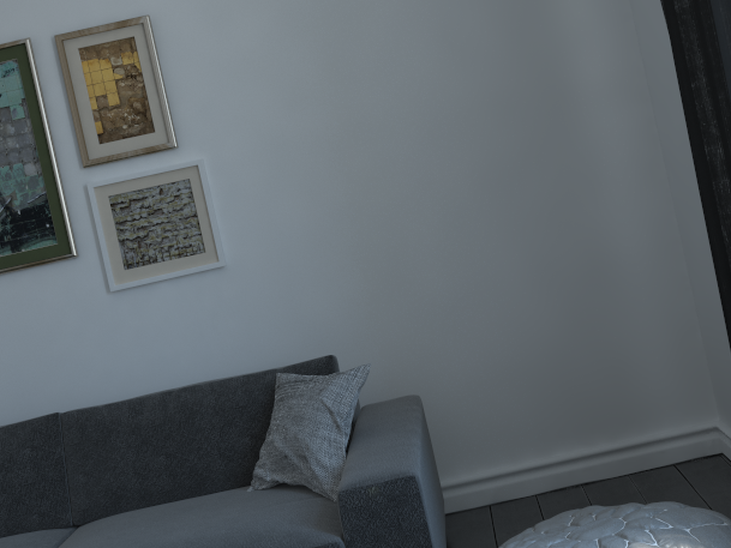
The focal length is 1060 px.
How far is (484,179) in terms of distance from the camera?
3871 millimetres

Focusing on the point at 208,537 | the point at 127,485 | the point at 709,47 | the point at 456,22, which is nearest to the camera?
the point at 709,47

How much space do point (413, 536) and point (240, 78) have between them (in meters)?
1.86

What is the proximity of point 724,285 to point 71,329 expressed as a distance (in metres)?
2.41

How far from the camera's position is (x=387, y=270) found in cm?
392

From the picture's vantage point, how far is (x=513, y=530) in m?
3.64

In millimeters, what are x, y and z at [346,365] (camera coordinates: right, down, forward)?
(-68, 334, 3964)

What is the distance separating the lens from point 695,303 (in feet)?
12.7

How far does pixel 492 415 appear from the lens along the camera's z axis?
13.0 feet

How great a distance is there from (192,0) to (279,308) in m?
1.18

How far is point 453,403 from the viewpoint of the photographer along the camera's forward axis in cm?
395

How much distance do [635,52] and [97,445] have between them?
2334mm

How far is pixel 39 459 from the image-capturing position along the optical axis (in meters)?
3.65

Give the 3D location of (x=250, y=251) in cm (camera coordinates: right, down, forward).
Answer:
(-42, -9, 395)

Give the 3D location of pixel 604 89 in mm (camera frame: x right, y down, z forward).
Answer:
(882, -681, 3816)

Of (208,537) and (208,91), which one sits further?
(208,91)

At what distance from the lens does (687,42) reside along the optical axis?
2.60 metres

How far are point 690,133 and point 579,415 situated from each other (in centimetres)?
154

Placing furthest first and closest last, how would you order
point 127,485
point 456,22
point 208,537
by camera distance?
point 456,22, point 127,485, point 208,537

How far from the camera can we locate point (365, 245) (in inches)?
154

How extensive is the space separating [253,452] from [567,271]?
4.26ft

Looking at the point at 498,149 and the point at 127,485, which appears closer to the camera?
the point at 127,485

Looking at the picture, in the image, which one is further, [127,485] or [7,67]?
[7,67]
